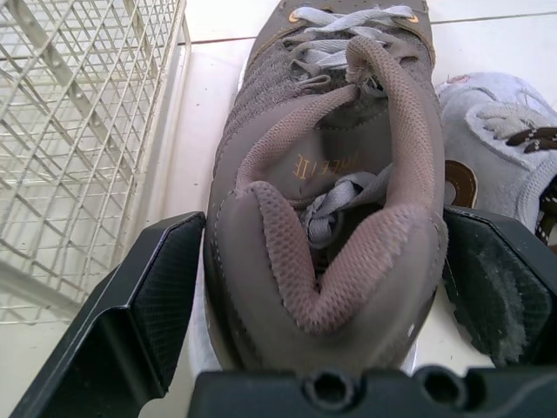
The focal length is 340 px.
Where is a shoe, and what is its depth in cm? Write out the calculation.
Pixel: (325, 232)
Opposite edges: (211, 186), (443, 186)
Size in pixels = 443 - 211 = 232 px
True size ≈ 6.2 cm
Distance = focal length × true size / size in pixels = 340 × 6.2 / 232 = 9.1 cm
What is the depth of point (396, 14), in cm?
13.0
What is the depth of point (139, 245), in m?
0.072
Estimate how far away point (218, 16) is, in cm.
27.7
